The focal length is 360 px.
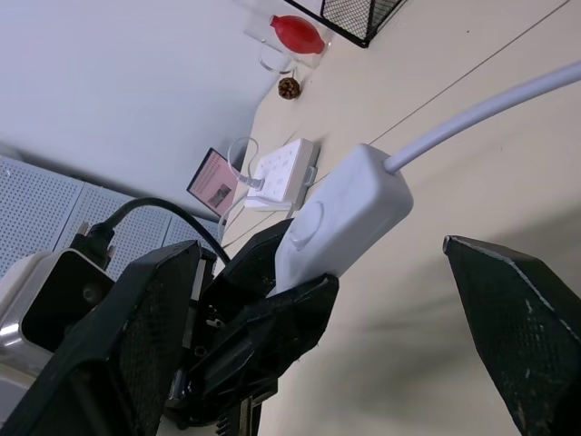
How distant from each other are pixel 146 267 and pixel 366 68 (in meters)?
0.404

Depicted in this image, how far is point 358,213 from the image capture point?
88 mm

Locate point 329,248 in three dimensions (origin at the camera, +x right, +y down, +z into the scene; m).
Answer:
(0.012, 0.008, 0.098)

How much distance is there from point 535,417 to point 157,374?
0.071 meters

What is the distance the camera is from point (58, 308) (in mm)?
128

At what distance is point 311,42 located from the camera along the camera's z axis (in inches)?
21.61

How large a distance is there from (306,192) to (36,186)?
1.123 metres

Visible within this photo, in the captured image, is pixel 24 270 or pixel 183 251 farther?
pixel 24 270

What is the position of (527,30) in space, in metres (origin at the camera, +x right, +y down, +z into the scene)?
(0.147, -0.115, 0.216)

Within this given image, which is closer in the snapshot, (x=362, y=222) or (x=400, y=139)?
(x=362, y=222)

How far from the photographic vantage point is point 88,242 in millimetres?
164

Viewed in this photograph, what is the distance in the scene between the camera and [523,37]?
0.215 m

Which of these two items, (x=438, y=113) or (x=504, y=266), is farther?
(x=438, y=113)

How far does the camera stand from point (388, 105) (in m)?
0.332

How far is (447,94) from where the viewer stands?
0.860ft

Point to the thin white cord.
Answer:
(490, 113)

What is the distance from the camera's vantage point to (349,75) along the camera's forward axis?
1.475 feet

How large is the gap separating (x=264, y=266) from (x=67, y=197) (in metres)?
1.281
